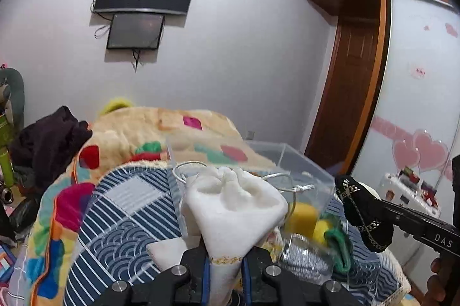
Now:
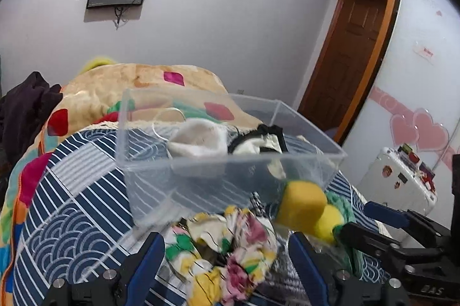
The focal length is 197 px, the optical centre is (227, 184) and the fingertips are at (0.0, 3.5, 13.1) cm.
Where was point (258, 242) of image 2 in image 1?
[270, 239]
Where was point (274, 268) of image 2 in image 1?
[282, 258]
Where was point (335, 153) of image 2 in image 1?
[331, 181]
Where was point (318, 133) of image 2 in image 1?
[317, 170]
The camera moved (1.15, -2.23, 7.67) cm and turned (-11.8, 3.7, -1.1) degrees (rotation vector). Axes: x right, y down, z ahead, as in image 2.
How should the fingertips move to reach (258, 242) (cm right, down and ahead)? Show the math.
Match in image 1: (270, 239)
Lens distortion: small
Without the rotation = (270, 239) rotated by (11.8, -3.7, 1.1) degrees = (255, 197)
Parallax in y = 197 - 242 = -45 px
Pixels from centre = 197 - 184 = 13 px
Depth = (focal length * move down - pixels from centre * move ahead) / parallax = (197 * (-2.23) - 13 * 7.67) / (-45) = (-439.31 - 99.71) / (-45) = -539.02 / (-45) = 12.0 cm
Right of the camera ≈ 2.0 cm
Down from the camera ≈ 3.7 cm
From the fingertips = (right, down, depth) - fingertips = (2.0, 3.7, 12.0) - (0.0, 3.5, 13.1) = (2.0, 0.2, -1.1) cm
Between the fingers? yes
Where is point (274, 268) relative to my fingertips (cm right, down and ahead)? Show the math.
Match in image 1: (282, 258)
Lens distortion: small
Without the rotation = (282, 258) rotated by (11.8, -3.7, 1.1) degrees = (265, 215)
Parallax in y = 215 - 268 = -53 px
Pixels from centre = 215 - 184 = 31 px
Depth = (focal length * move down - pixels from centre * move ahead) / parallax = (197 * (-2.23) - 31 * 7.67) / (-53) = (-439.31 - 237.77) / (-53) = -677.08 / (-53) = 12.8 cm
Right of the camera ≈ 3.4 cm
Down from the camera ≈ 6.0 cm
From the fingertips = (right, down, depth) - fingertips = (3.4, 6.0, 12.8) - (0.0, 3.5, 13.1) = (3.4, 2.5, -0.3) cm
Between the fingers? no
